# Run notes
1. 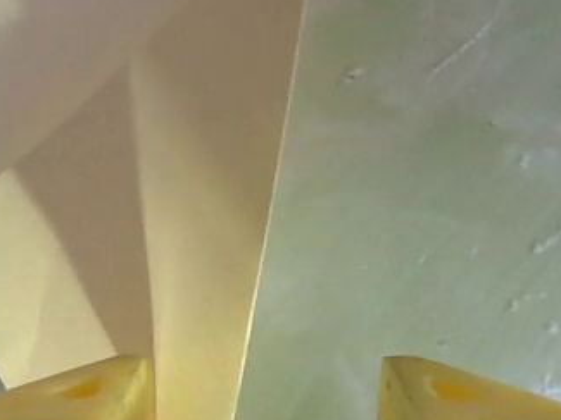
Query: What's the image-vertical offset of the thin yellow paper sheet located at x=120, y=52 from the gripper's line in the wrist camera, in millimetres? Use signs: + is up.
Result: 21
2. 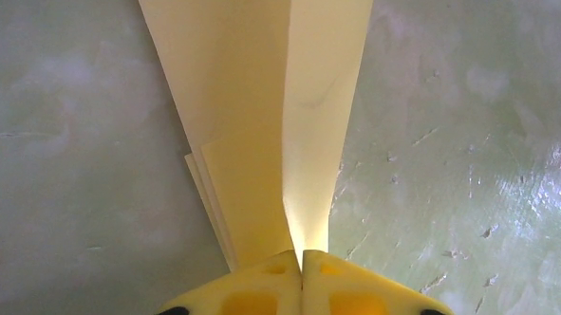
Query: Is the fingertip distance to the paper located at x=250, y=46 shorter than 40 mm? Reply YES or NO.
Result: NO
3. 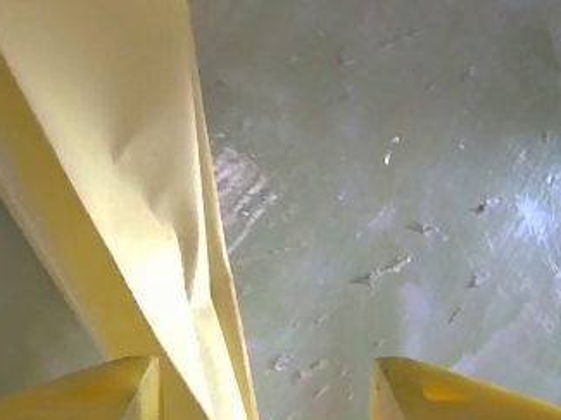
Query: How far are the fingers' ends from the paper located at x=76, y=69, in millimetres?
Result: 51
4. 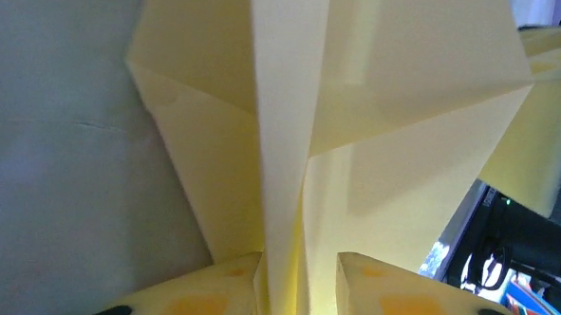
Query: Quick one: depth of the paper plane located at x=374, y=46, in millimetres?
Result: 89
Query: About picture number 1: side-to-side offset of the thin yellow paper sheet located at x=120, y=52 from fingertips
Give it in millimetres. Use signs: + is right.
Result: -30
